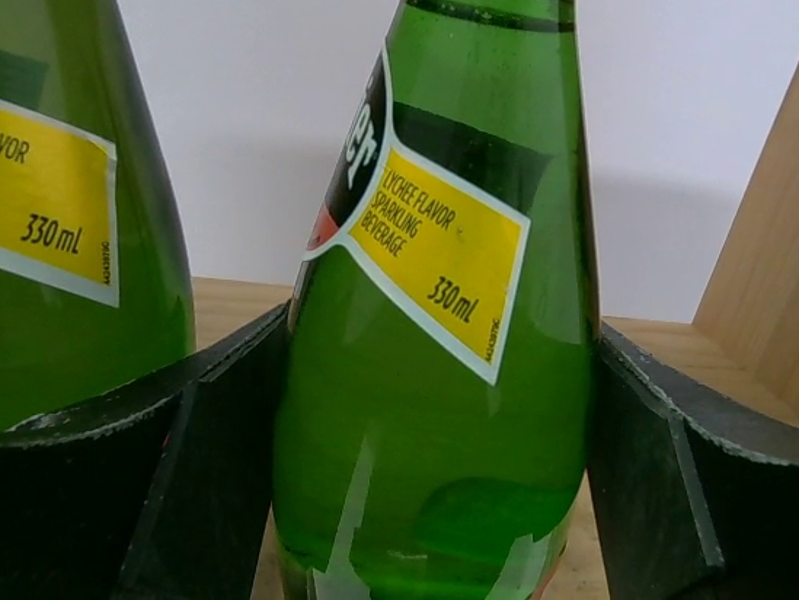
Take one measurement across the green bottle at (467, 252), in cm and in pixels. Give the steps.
Actual span ≈ 5.1 cm
Edge pixels: (311, 237), (596, 266)
Apparent span = sqrt((596 - 311)^2 + (266 - 237)^2) = 286 px
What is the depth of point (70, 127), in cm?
8.3
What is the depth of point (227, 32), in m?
0.38
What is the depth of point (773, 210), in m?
0.32
